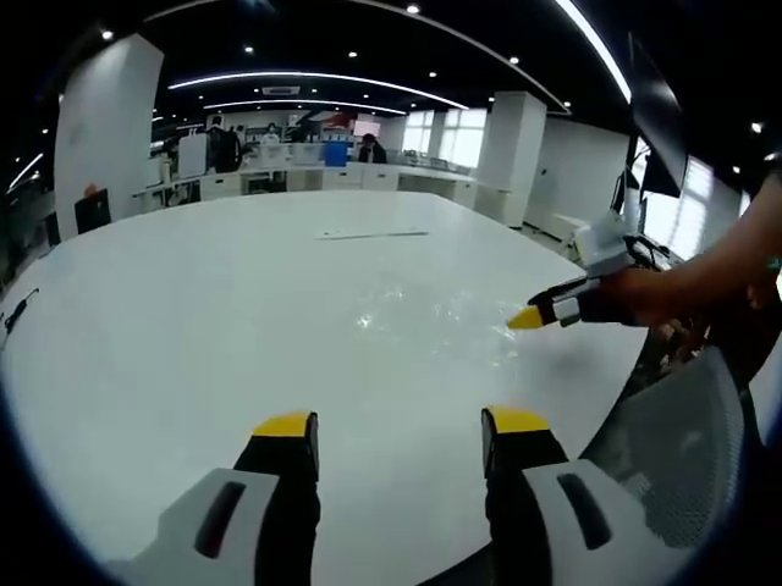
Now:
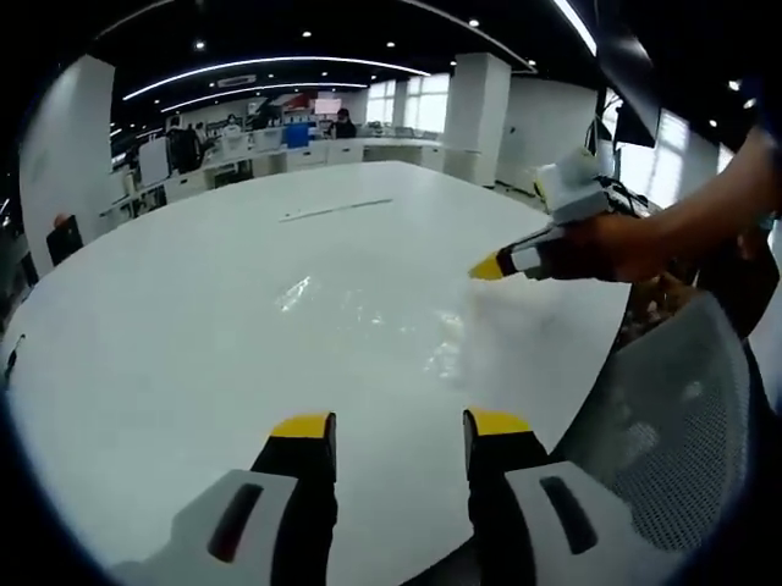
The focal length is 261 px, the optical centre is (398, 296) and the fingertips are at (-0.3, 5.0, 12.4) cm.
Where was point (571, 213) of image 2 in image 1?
[601, 268]
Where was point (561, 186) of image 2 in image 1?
[595, 246]
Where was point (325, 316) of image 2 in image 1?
[350, 337]
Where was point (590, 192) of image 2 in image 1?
[618, 251]
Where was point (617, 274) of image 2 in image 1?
[637, 318]
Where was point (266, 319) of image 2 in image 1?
[290, 331]
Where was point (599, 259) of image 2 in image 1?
[622, 309]
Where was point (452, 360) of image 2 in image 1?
[474, 388]
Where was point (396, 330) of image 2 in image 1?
[420, 357]
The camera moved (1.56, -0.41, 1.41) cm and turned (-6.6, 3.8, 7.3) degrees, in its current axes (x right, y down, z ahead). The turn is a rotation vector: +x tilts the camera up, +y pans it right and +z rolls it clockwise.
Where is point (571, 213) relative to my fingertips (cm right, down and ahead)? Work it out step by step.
Match in image 1: (601, 268)
Lens distortion: too large to triangulate
Depth by eye ~ 20.9 cm
Right of the camera ~ 17.3 cm
Down from the camera ~ -8.4 cm
Offset = (right, down, depth) - fingertips = (17.3, -8.4, 20.9) - (-0.3, 5.0, 12.4) = (17.6, -13.4, 8.5) cm
Would the fingertips close on that exact spot? no
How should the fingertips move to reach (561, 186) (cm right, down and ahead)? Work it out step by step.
Match in image 1: (595, 246)
Lens distortion: too large to triangulate
Depth by eye ~ 20.4 cm
Right of the camera ~ 16.2 cm
Down from the camera ~ -11.0 cm
Offset = (right, down, depth) - fingertips = (16.2, -11.0, 20.4) - (-0.3, 5.0, 12.4) = (16.5, -16.0, 8.0) cm
Would the fingertips close on that exact spot? no
